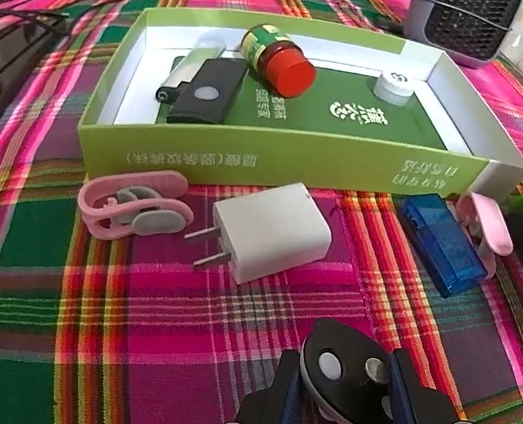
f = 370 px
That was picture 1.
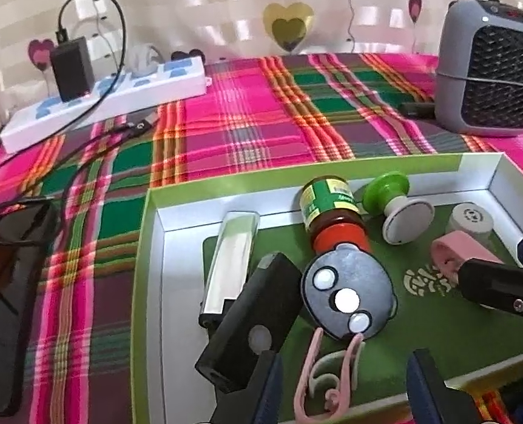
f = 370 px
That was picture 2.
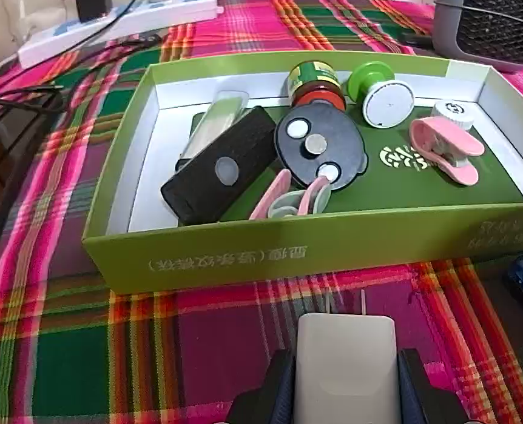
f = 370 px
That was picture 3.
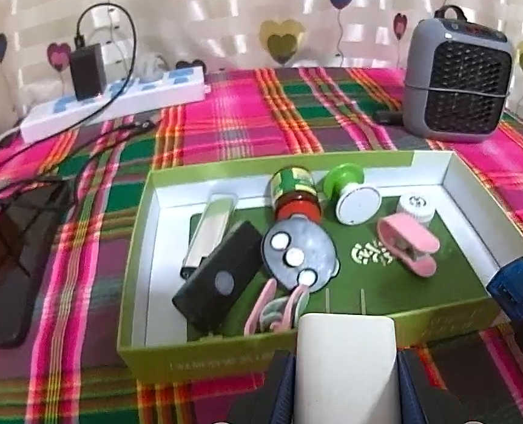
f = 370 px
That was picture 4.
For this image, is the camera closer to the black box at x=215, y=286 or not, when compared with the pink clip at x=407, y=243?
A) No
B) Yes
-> B) Yes
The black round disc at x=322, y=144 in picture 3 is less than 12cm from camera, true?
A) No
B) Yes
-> A) No
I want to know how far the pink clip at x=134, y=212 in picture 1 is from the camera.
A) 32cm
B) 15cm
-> B) 15cm
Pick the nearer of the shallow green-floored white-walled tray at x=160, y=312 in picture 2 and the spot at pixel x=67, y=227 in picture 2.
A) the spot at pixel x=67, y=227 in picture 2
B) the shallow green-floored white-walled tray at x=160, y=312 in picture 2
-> B) the shallow green-floored white-walled tray at x=160, y=312 in picture 2
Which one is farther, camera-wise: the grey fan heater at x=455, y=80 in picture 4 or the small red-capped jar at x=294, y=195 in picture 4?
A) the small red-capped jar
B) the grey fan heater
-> B) the grey fan heater
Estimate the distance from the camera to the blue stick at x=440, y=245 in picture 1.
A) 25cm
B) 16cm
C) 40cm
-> B) 16cm
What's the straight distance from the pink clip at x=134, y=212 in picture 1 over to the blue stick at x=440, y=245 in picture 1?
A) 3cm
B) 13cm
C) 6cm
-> B) 13cm
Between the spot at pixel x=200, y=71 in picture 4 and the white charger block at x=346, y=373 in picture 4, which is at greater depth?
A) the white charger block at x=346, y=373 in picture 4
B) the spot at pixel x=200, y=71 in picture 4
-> B) the spot at pixel x=200, y=71 in picture 4
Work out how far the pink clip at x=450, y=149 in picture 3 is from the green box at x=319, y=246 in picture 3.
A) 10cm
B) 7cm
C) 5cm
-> A) 10cm
